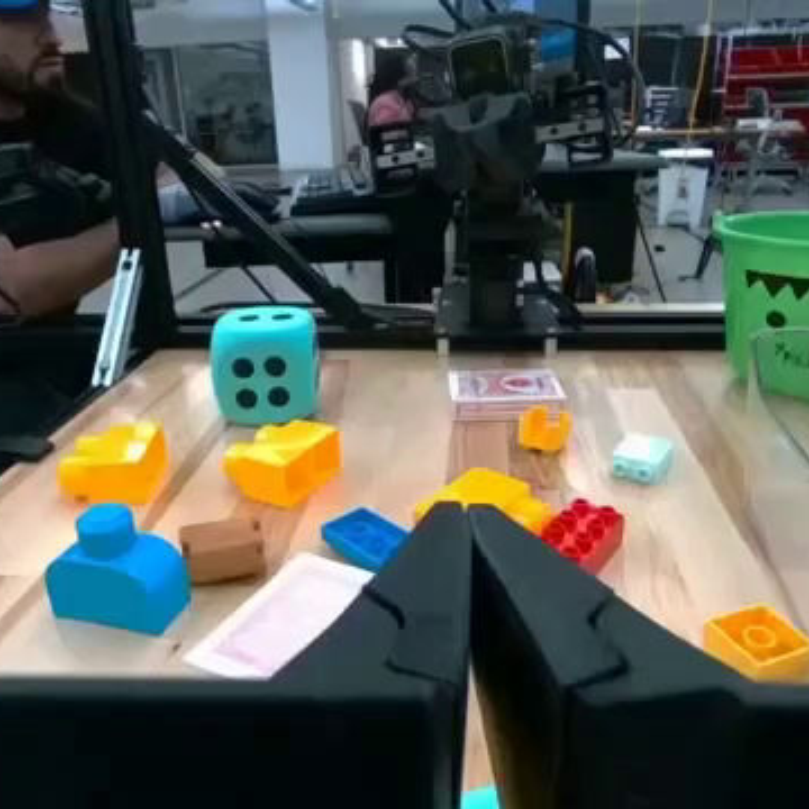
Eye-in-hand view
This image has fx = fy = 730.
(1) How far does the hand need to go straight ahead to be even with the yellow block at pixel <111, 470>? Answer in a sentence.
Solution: Counting only the direction the gripper points, the yellow block at pixel <111, 470> is ahead of the jaw tips by 33.0 centimetres.
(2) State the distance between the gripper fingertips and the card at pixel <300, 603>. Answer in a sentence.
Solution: From the end effector fingertips to the card at pixel <300, 603> it is 26.0 centimetres.
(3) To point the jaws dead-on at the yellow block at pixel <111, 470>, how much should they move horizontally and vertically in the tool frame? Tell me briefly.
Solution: Go 19.7 centimetres left and 14.8 centimetres down.
